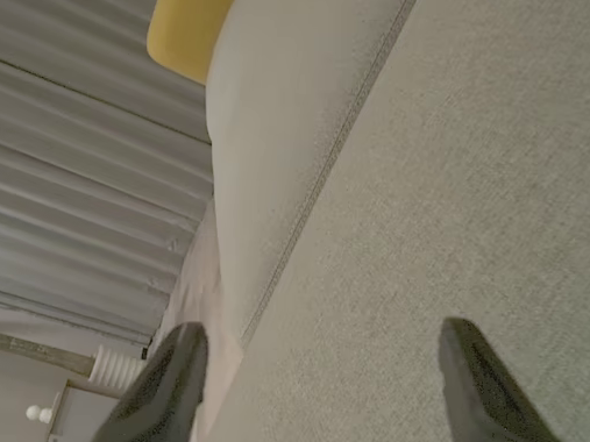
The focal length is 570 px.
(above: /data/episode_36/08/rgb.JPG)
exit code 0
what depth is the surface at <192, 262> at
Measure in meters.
3.66 m
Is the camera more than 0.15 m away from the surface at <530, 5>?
yes
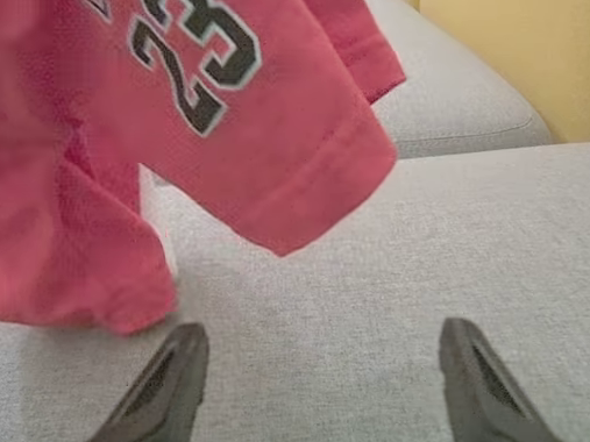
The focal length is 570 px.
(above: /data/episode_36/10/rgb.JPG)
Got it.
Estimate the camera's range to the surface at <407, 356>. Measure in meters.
0.23 m
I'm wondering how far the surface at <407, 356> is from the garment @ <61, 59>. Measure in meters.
0.16 m
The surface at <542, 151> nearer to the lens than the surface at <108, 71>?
no
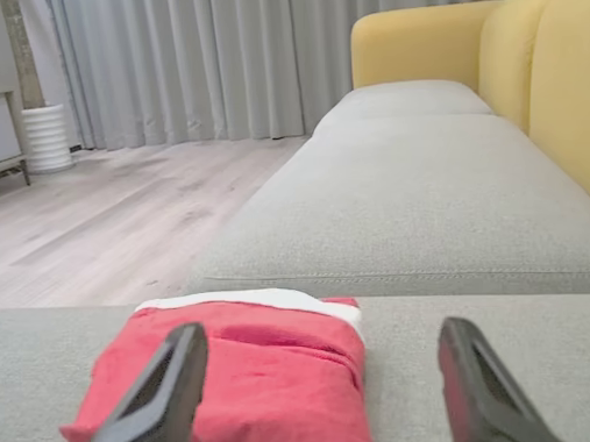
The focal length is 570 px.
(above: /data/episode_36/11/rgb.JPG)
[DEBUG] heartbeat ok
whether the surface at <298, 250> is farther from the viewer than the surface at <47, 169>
no
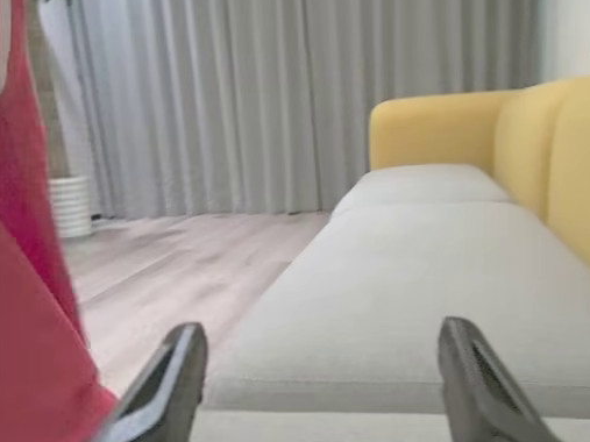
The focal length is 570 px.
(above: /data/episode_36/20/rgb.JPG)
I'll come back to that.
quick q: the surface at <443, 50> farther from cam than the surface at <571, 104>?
yes
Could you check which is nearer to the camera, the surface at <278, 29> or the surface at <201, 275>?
the surface at <201, 275>
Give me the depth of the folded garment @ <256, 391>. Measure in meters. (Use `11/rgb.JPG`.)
0.26 m
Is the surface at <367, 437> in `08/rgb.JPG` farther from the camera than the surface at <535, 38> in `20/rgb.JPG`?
no
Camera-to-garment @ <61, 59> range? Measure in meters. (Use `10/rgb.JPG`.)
0.18 m
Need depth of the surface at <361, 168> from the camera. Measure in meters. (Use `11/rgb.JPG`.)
0.99 m
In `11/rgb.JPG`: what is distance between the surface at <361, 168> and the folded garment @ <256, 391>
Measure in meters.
0.76 m
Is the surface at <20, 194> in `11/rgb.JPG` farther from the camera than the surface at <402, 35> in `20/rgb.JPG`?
no
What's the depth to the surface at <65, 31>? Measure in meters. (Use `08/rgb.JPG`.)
3.49 m
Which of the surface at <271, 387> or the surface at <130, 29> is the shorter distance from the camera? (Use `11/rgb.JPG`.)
the surface at <271, 387>
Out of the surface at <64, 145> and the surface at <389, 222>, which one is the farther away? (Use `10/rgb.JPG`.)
the surface at <389, 222>
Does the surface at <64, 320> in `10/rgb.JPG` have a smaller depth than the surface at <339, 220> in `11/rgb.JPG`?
yes
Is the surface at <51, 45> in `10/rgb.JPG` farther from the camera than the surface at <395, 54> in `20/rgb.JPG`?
no
